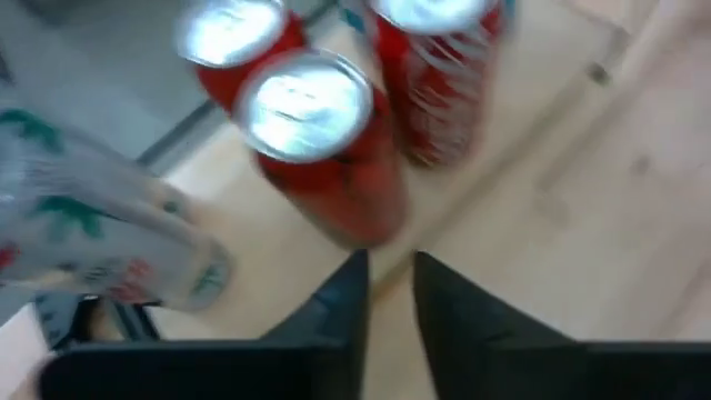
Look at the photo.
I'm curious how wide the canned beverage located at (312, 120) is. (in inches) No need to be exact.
2 in
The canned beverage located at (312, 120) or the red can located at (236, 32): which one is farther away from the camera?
the red can
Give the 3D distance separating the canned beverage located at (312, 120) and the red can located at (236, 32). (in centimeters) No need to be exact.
7 cm
